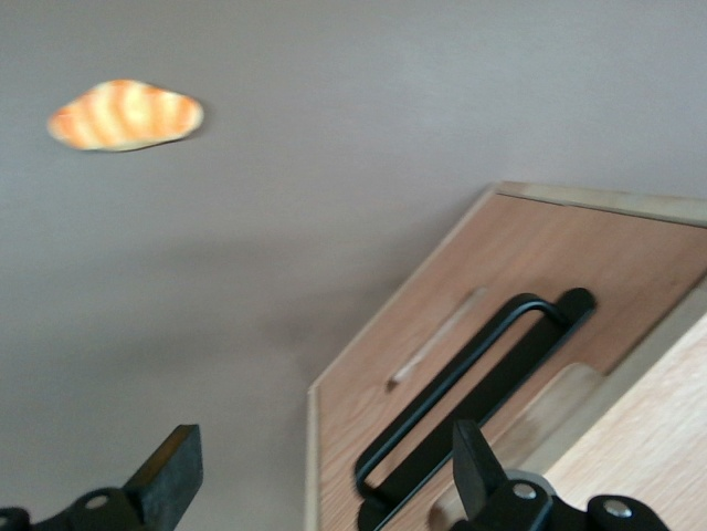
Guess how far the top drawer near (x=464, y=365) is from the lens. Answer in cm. 25.9
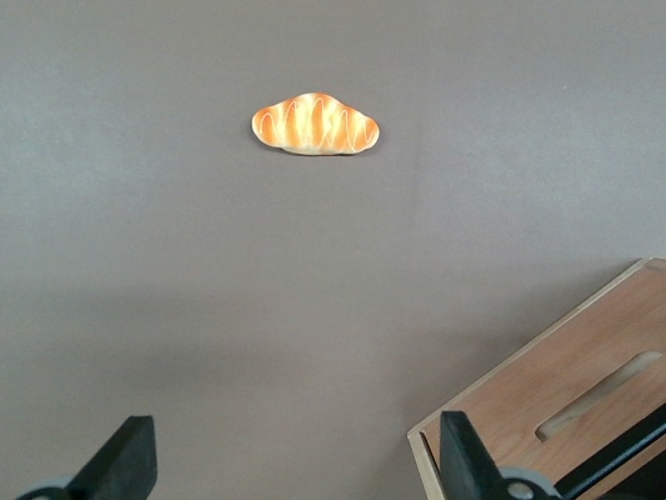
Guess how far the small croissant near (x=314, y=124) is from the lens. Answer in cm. 49.6
